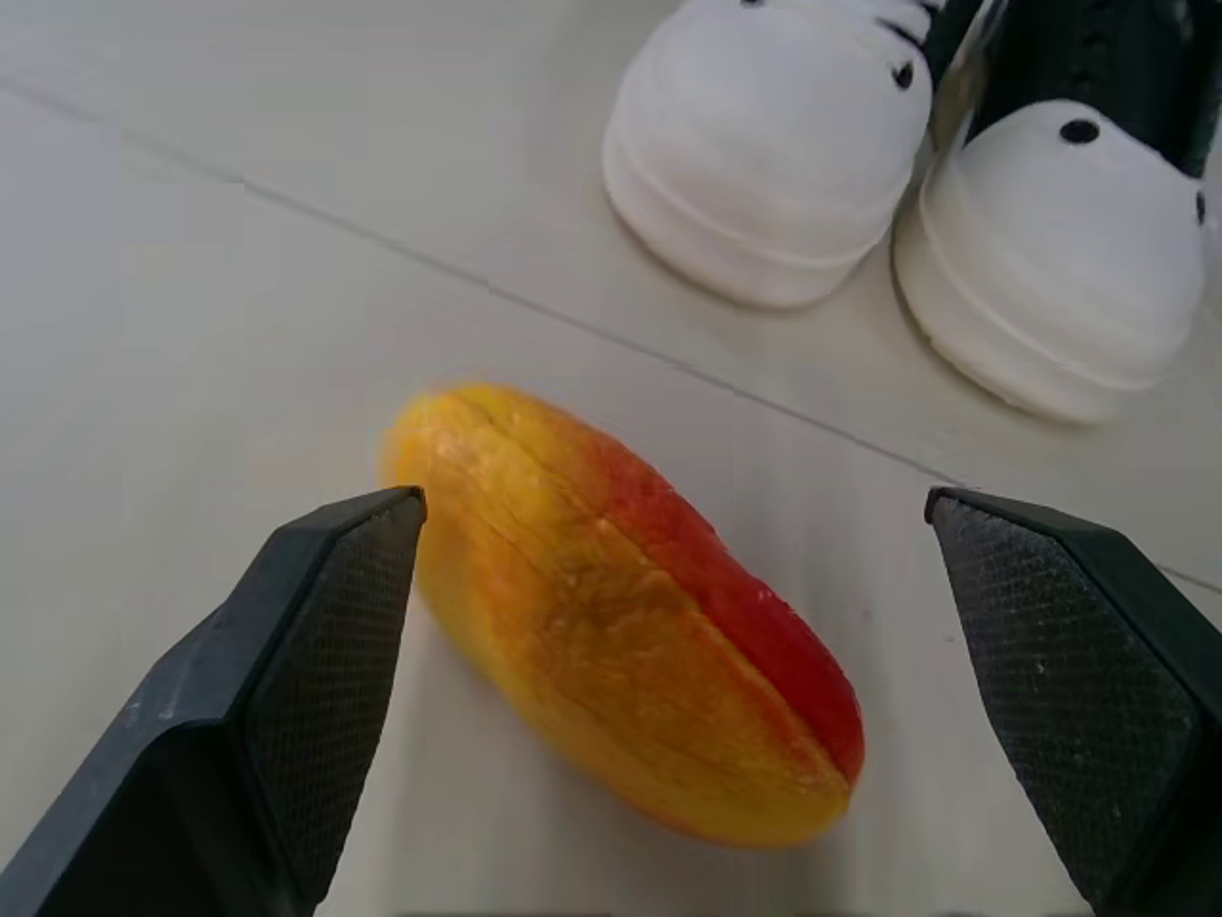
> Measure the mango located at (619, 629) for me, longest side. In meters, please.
Approx. 0.102m.
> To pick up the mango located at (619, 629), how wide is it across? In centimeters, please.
Approx. 4.5cm.
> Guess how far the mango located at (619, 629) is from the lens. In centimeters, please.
Approx. 11.5cm.
